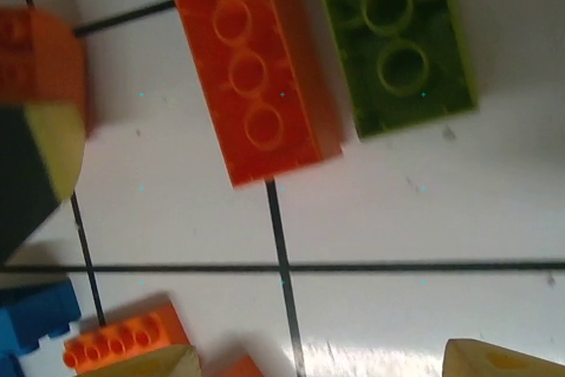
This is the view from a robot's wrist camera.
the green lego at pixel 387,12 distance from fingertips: 91 millimetres.
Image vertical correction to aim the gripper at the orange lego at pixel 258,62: Up.
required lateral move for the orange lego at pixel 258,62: Left.
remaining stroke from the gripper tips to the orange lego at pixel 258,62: 73 millimetres.
